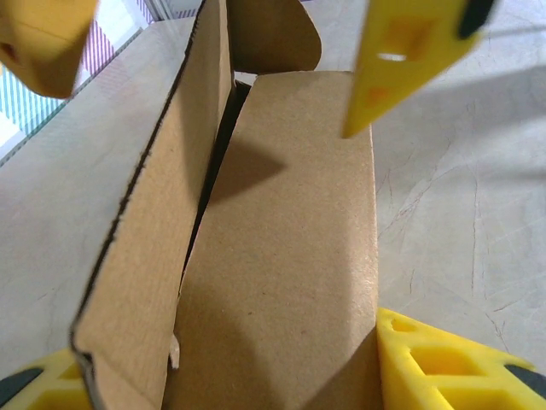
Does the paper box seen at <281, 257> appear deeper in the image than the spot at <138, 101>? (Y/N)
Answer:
N.
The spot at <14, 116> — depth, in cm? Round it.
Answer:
Around 53 centimeters.
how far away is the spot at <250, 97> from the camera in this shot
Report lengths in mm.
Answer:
Around 132 millimeters.
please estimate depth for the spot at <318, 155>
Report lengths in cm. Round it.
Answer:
Around 11 centimeters.
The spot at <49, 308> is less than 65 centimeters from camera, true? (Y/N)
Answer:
Y.
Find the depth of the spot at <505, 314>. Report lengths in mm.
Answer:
Around 207 millimeters.
